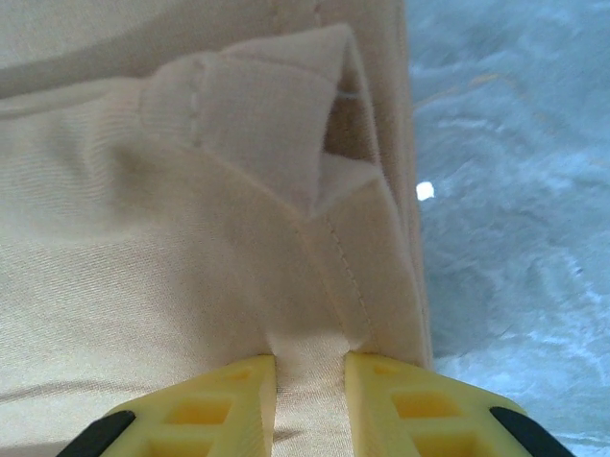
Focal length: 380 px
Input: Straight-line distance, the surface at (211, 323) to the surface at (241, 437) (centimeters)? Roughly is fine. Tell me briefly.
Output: From the surface at (211, 323) to the surface at (241, 437) it is 3 centimeters.
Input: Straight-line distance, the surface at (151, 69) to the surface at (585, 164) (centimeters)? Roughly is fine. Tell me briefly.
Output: From the surface at (151, 69) to the surface at (585, 164) it is 8 centimeters.
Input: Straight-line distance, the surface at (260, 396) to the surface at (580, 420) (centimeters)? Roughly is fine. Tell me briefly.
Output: From the surface at (260, 396) to the surface at (580, 420) it is 10 centimeters.
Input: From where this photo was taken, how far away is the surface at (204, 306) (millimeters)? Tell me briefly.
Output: Along the camera's viewing axis, the surface at (204, 306) is 83 millimeters out.
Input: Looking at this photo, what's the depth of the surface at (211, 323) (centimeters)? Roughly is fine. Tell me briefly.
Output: Along the camera's viewing axis, the surface at (211, 323) is 8 centimeters out.
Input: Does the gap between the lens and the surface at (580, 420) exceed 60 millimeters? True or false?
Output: true
